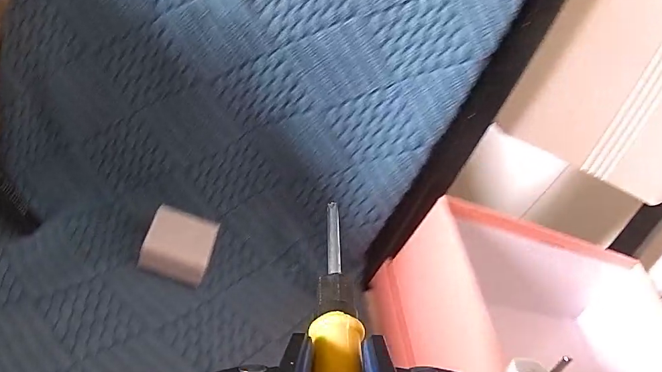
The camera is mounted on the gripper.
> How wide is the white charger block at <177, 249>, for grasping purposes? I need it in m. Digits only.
0.053
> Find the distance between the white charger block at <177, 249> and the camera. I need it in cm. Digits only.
36.6
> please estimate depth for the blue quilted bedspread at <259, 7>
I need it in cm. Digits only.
31.9
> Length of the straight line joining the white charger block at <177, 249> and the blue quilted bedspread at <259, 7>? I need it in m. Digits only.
0.187
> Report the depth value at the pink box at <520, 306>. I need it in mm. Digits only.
546
